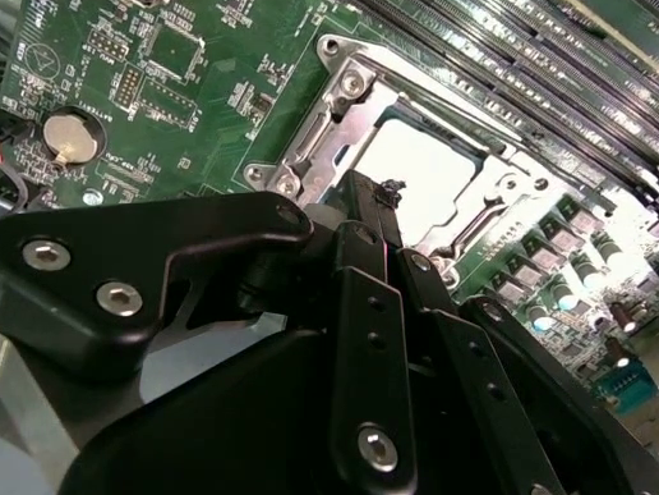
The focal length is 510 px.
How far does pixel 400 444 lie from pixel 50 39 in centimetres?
17.8

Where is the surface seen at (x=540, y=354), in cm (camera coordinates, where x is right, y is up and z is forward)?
(4.6, -2.3, 11.0)

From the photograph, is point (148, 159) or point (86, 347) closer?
point (86, 347)

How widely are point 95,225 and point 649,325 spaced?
0.776ft

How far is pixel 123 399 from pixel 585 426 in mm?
79

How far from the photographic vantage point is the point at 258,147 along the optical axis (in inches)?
7.47

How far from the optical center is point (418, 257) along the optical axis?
0.13 m

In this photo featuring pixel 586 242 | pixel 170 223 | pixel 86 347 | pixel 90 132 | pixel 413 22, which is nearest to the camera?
pixel 86 347

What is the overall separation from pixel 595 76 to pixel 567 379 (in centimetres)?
11.0

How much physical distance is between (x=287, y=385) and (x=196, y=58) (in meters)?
0.14

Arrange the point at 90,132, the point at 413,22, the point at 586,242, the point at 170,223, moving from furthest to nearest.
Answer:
the point at 586,242 > the point at 90,132 > the point at 413,22 > the point at 170,223

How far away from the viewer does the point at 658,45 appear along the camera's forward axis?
16.2cm

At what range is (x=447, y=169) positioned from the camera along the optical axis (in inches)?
7.15

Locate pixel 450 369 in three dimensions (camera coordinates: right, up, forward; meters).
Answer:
(0.021, -0.021, 0.088)

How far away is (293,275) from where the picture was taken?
10.9 centimetres

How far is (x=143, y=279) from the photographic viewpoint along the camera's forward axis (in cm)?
7.5

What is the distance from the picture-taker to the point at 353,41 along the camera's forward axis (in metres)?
0.17

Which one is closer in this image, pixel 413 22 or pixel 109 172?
pixel 413 22

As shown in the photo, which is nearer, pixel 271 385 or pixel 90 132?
pixel 271 385

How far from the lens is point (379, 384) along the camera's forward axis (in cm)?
7.4

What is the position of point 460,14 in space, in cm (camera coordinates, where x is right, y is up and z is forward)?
(4.1, 7.3, 15.6)

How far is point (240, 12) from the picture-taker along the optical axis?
16.3cm
